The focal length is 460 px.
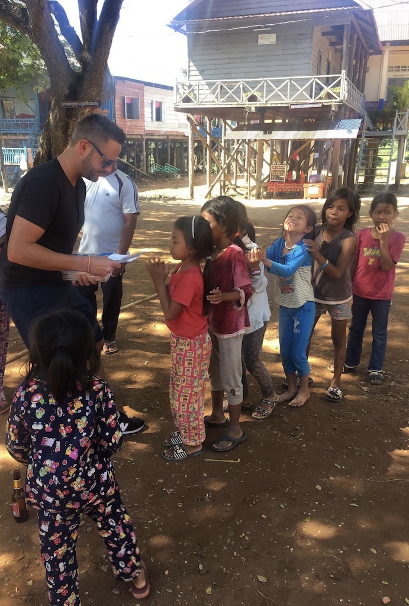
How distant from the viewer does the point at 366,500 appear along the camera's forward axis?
272 cm

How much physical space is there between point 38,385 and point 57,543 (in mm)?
632

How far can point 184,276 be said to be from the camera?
2.69 m

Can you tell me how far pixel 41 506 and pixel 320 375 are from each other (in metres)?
2.98

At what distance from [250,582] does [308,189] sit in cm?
1623

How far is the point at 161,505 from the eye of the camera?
268 cm

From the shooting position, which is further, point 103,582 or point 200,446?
point 200,446

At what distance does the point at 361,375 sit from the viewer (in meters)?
4.25

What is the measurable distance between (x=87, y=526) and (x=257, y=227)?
9.82m

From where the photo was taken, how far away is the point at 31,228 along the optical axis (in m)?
2.33

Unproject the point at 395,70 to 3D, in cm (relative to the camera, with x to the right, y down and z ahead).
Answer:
(1038, -1269, 2509)

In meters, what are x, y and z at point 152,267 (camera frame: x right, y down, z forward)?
(-0.30, -0.20, 2.62)

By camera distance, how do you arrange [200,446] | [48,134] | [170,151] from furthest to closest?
[170,151] > [48,134] > [200,446]

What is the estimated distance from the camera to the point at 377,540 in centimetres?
243

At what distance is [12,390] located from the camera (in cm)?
389

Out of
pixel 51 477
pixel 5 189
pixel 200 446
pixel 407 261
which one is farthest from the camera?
pixel 5 189

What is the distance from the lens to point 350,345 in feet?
14.0

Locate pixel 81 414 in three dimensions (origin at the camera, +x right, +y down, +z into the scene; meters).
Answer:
(-0.48, 0.44, 1.81)

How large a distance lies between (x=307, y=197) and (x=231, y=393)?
15.4 m

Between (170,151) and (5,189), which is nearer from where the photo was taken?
(5,189)

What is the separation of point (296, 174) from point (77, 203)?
17751mm

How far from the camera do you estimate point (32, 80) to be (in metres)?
19.3
